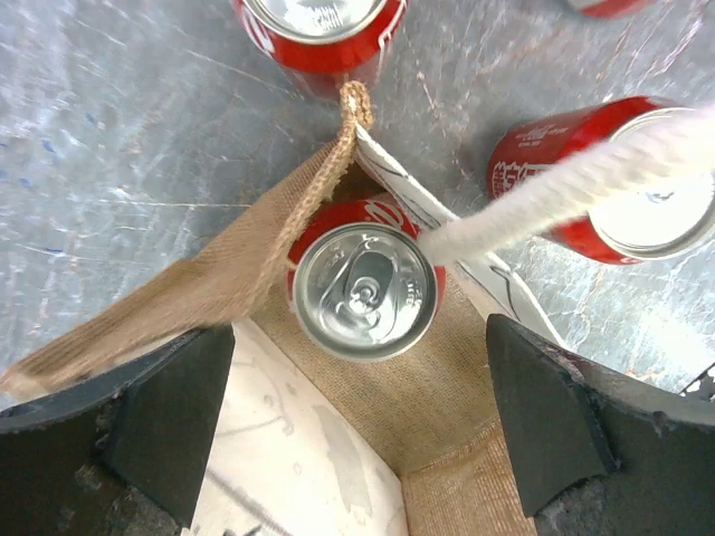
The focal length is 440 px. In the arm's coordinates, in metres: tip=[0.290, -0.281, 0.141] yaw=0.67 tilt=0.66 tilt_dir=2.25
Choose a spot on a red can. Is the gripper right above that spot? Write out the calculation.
Red can: at (362, 290)
Where the gripper would land: (357, 313)
Error right in the image ~ 0.002 m
Error up in the image ~ 0.009 m
Image right, in the arm's axes = (cos(yaw), sin(yaw)) = (cos(0.67), sin(0.67)) = (0.784, 0.621)
Image up, in the arm's axes = (-sin(yaw), cos(yaw)) = (-0.621, 0.784)
Move = error right * image right + error up * image up = 0.002 * (0.784, 0.621) + 0.009 * (-0.621, 0.784) = (-0.004, 0.008) m
Goal = tip + move = (0.290, -0.281) + (-0.004, 0.008) = (0.286, -0.273) m
Distance to move = sqrt((-0.004)**2 + 0.008**2) = 0.009 m
Lined up (within 0.02 m)? 0.009 < 0.02, so yes
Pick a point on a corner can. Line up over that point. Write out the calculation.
Corner can: at (318, 29)
Where the gripper would land: (357, 313)
Error right in the image ~ -0.012 m
Error up in the image ~ 0.096 m
Image right, in the arm's axes = (cos(yaw), sin(yaw)) = (cos(0.67), sin(0.67)) = (0.784, 0.621)
Image up, in the arm's axes = (-sin(yaw), cos(yaw)) = (-0.621, 0.784)
Move = error right * image right + error up * image up = -0.012 * (0.784, 0.621) + 0.096 * (-0.621, 0.784) = (-0.069, 0.068) m
Goal = tip + move = (0.290, -0.281) + (-0.069, 0.068) = (0.221, -0.213) m
Distance to move = sqrt((-0.069)**2 + 0.068**2) = 0.097 m
Lined up to begin with (within 0.02 m)? 0.097 >= 0.02, so no
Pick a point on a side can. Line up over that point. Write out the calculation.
Side can: at (639, 223)
Where the gripper would land: (357, 313)
Error right in the image ~ 0.102 m
Error up in the image ~ 0.033 m
Image right, in the arm's axes = (cos(yaw), sin(yaw)) = (cos(0.67), sin(0.67)) = (0.784, 0.621)
Image up, in the arm's axes = (-sin(yaw), cos(yaw)) = (-0.621, 0.784)
Move = error right * image right + error up * image up = 0.102 * (0.784, 0.621) + 0.033 * (-0.621, 0.784) = (0.059, 0.089) m
Goal = tip + move = (0.290, -0.281) + (0.059, 0.089) = (0.349, -0.192) m
Distance to move = sqrt(0.059**2 + 0.089**2) = 0.107 m
Lined up to begin with (within 0.02 m)? 0.107 >= 0.02, so no
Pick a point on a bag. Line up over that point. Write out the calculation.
Bag: at (441, 431)
Where the gripper would land: (357, 313)
Error right in the image ~ 0.055 m
Error up in the image ~ -0.125 m
Image right, in the arm's axes = (cos(yaw), sin(yaw)) = (cos(0.67), sin(0.67)) = (0.784, 0.621)
Image up, in the arm's axes = (-sin(yaw), cos(yaw)) = (-0.621, 0.784)
Move = error right * image right + error up * image up = 0.055 * (0.784, 0.621) + (-0.125) * (-0.621, 0.784) = (0.121, -0.064) m
Goal = tip + move = (0.290, -0.281) + (0.121, -0.064) = (0.411, -0.345) m
Distance to move = sqrt(0.121**2 + (-0.064)**2) = 0.137 m
Lined up to begin with (within 0.02 m)? 0.137 >= 0.02, so no
